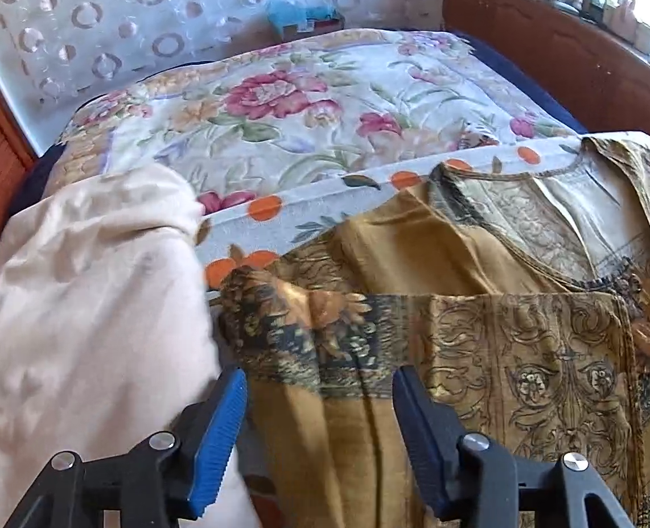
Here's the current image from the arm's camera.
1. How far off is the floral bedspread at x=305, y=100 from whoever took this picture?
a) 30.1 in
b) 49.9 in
a)
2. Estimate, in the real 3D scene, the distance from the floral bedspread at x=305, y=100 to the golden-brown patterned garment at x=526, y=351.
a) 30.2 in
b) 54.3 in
a)
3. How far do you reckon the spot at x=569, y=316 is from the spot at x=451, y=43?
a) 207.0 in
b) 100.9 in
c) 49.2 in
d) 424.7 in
c)
